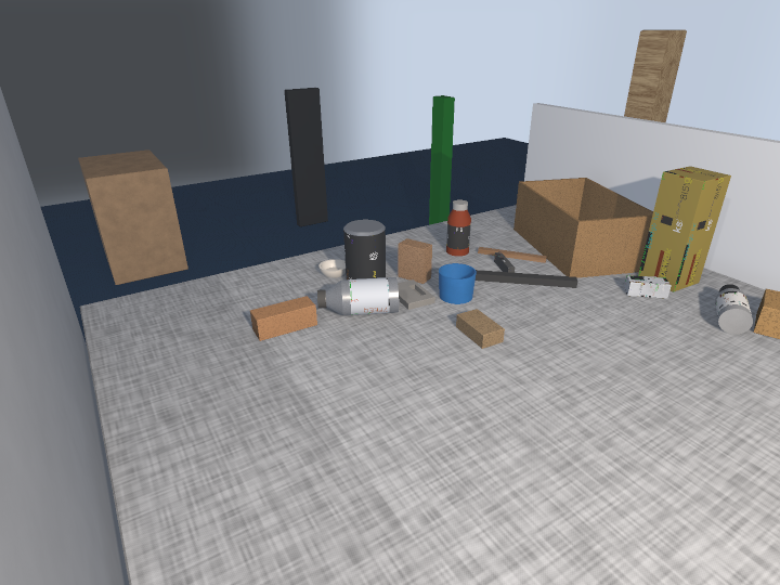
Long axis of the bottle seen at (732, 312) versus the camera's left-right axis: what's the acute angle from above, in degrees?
64

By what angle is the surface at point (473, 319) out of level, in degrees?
1

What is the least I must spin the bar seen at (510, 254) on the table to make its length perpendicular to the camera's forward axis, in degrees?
22

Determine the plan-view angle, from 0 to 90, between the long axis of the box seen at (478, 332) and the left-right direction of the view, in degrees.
63

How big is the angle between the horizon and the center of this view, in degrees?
28

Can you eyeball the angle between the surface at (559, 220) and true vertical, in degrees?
0

